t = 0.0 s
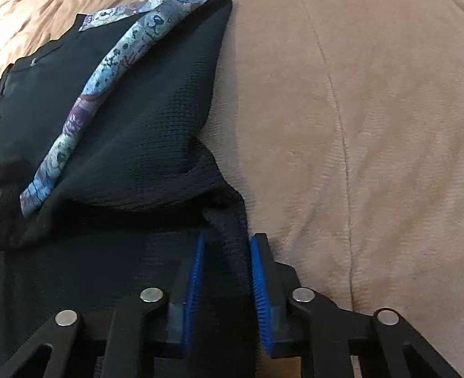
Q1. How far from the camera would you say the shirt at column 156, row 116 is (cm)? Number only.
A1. 14.1

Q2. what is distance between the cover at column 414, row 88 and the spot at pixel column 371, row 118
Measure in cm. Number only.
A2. 3.4

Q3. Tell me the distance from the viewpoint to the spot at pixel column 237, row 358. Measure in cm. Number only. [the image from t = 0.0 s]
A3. 10.0

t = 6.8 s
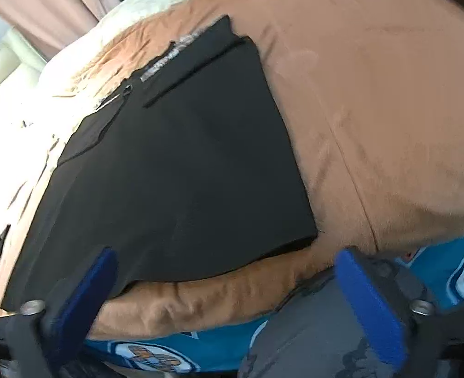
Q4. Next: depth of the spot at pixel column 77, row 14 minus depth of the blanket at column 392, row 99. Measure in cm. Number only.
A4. 128.4

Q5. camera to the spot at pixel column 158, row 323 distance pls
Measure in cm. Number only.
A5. 26.3

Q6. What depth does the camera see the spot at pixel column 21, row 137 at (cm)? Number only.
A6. 98.1

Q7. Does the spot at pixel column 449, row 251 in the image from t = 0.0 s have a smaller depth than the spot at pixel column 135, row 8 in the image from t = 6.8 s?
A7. yes

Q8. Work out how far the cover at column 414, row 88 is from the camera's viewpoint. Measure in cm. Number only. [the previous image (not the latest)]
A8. 12.6

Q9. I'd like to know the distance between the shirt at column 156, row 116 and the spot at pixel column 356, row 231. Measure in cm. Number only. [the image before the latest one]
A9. 11.0

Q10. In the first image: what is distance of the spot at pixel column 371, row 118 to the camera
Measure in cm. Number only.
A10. 13.0

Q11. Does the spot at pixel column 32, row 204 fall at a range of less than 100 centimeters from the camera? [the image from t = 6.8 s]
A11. yes

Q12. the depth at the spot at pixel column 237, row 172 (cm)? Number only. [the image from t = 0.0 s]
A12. 14.3

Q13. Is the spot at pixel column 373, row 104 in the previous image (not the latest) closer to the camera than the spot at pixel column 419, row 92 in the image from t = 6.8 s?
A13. yes

